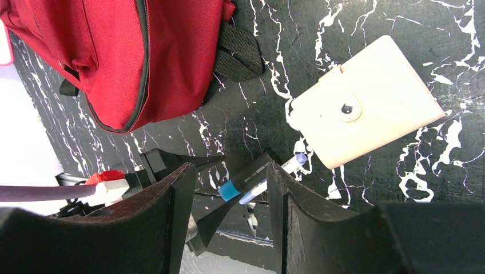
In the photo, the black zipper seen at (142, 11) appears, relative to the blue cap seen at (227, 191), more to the left.
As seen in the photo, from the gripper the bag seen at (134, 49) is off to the left.
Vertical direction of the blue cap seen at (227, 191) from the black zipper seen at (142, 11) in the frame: down
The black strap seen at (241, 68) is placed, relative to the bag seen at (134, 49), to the right in this shot.
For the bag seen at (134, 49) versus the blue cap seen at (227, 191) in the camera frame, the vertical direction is up.
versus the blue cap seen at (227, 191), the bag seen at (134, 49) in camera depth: closer
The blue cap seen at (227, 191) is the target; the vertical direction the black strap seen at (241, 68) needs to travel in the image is down.
